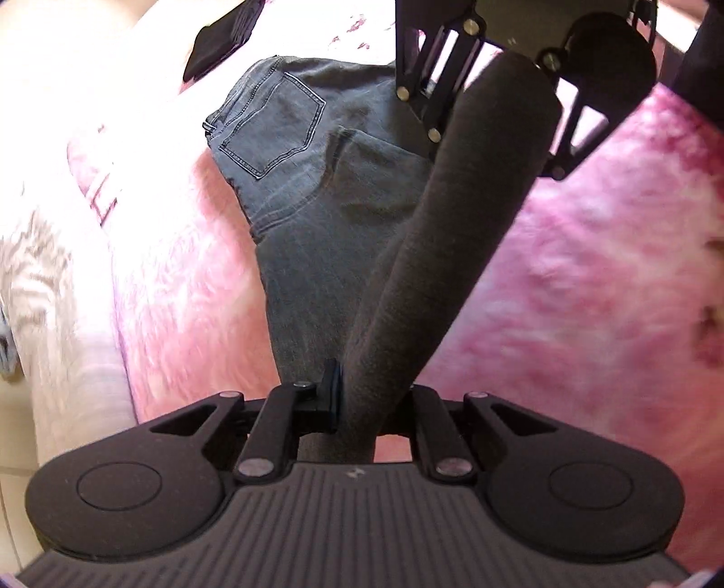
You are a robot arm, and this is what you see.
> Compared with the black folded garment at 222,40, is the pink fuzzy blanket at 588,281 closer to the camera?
yes
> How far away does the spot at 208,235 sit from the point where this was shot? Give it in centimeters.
40.1 centimeters
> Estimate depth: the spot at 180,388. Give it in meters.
0.356 meters
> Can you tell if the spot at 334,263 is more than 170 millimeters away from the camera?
yes
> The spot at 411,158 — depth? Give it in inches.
10.8 inches
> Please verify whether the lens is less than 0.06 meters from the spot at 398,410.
no
